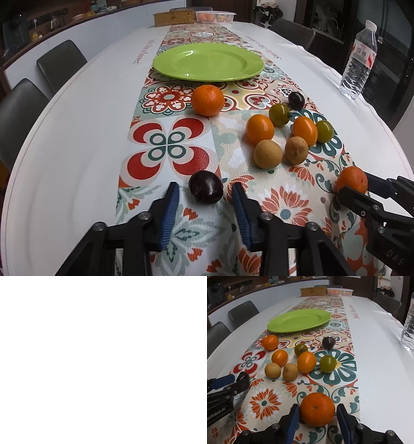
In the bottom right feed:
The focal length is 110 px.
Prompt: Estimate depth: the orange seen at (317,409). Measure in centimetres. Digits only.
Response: 10

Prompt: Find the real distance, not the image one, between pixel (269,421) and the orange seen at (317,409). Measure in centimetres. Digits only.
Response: 8

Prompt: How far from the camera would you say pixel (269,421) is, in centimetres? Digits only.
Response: 12

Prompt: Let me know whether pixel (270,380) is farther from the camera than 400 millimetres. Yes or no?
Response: No

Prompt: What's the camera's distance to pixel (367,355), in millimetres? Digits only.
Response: 202

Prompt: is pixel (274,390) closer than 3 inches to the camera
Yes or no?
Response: No

